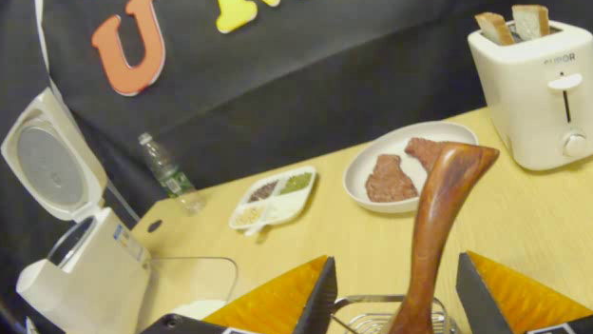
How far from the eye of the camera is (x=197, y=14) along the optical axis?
708 millimetres

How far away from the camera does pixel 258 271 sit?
400 millimetres

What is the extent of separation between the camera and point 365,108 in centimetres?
68.4

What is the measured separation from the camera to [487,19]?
28.8 centimetres

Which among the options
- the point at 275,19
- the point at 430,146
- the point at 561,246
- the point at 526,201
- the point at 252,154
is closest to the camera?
the point at 561,246

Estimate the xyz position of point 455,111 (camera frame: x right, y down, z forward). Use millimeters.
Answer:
(359, -142, 615)

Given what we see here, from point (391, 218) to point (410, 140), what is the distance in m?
0.18

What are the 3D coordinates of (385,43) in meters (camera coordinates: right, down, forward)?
(0.180, -0.305, 0.591)

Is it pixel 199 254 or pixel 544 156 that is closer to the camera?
pixel 544 156

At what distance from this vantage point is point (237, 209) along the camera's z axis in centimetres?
57.9

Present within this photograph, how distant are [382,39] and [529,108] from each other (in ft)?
1.43

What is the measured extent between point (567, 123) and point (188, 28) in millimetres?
874

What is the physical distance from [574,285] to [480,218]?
0.466ft

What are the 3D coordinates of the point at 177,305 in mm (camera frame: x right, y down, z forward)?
(-205, 241, 406)

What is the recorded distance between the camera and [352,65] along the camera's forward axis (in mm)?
640

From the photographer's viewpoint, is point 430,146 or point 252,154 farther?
point 252,154

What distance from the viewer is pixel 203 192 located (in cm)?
82.9

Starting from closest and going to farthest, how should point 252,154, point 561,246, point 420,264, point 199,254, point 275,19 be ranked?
point 420,264
point 561,246
point 199,254
point 275,19
point 252,154

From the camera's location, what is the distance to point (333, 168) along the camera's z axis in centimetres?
57.4

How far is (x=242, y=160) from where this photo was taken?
868 millimetres

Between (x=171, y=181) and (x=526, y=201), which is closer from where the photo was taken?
(x=526, y=201)

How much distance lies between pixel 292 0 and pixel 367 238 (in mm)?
596

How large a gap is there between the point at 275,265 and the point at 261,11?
0.62 meters
